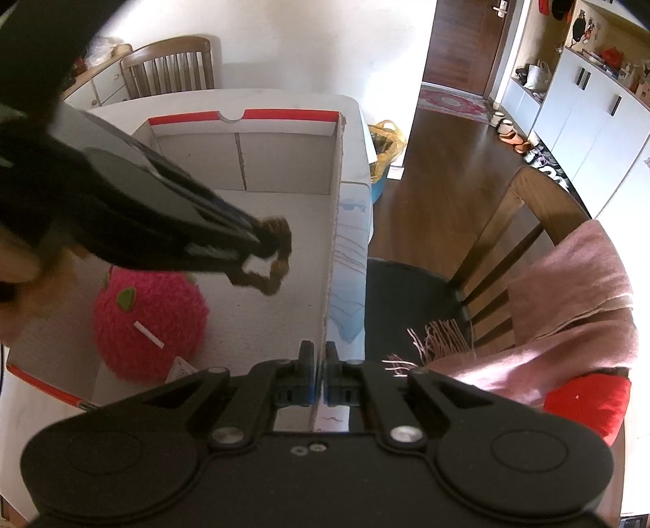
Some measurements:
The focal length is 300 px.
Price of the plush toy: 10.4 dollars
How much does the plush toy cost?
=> 10.4 dollars
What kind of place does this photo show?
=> It shows the inside of a home, with a table, chairs and white cabinets.
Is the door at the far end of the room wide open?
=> No, it is closed.
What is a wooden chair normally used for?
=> Sitting on
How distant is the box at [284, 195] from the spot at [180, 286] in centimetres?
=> 18.0 centimetres
